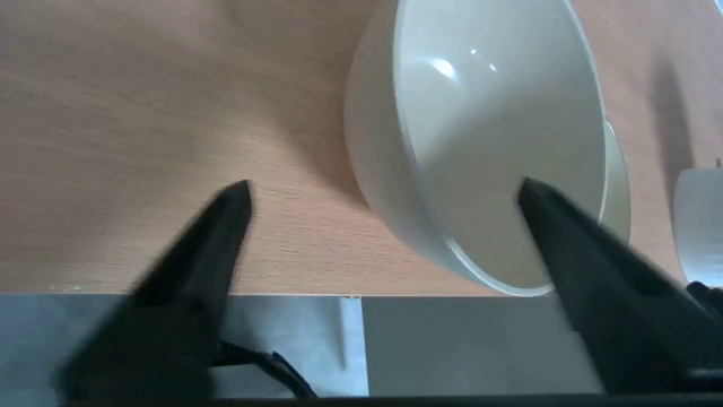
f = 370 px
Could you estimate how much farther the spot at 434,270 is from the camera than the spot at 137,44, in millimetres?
77 mm
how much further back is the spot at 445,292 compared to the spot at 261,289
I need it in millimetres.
64 mm
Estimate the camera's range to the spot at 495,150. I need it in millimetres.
202 mm
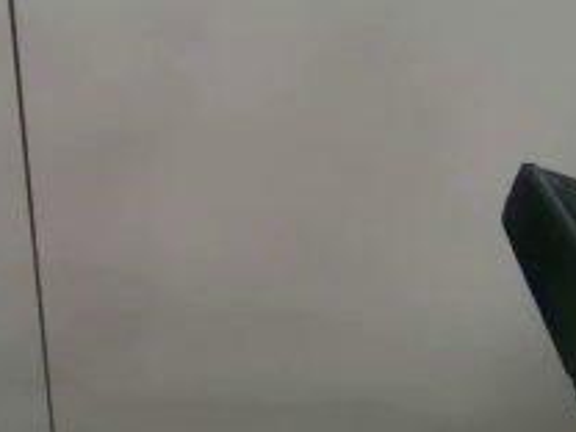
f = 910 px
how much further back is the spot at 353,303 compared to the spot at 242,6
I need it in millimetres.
144 mm
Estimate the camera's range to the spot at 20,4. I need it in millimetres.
425 mm
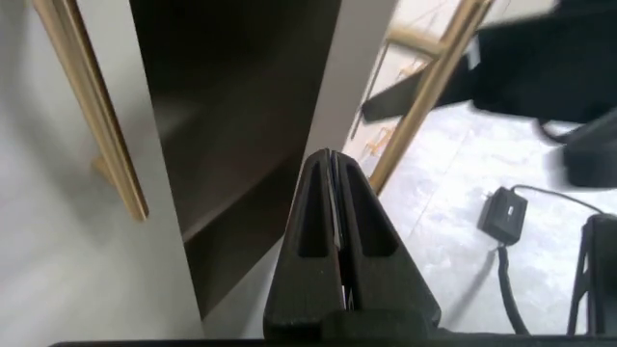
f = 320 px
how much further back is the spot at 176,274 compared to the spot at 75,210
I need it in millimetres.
170 mm
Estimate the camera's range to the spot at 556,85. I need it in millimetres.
156 mm
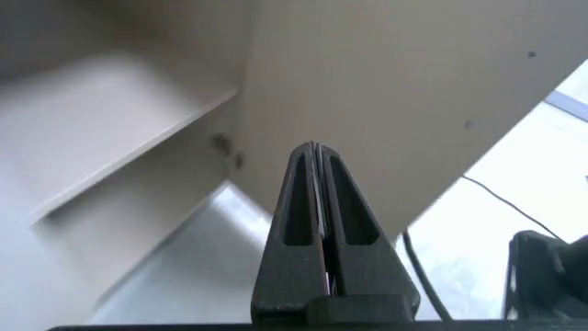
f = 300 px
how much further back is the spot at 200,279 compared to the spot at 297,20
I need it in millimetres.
252 mm
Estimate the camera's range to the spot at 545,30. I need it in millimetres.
307 mm
